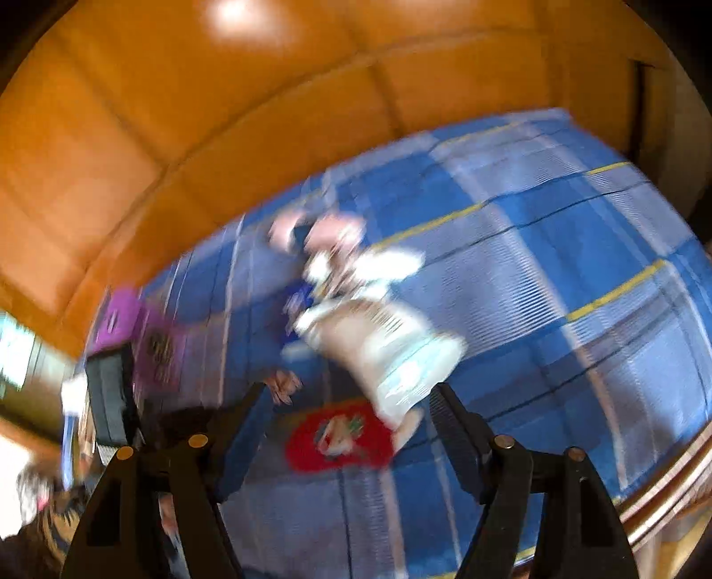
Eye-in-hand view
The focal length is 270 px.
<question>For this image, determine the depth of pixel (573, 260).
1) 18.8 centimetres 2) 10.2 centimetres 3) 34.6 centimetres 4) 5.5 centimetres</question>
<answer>1</answer>
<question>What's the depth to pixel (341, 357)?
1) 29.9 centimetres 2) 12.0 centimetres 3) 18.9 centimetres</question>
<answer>3</answer>
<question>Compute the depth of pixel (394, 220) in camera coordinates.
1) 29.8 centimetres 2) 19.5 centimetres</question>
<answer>1</answer>
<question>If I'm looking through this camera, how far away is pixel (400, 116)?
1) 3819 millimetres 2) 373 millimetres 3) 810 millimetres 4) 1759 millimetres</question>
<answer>2</answer>
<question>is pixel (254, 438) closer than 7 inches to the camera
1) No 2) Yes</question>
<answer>2</answer>
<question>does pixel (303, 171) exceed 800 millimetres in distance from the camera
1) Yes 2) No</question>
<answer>2</answer>
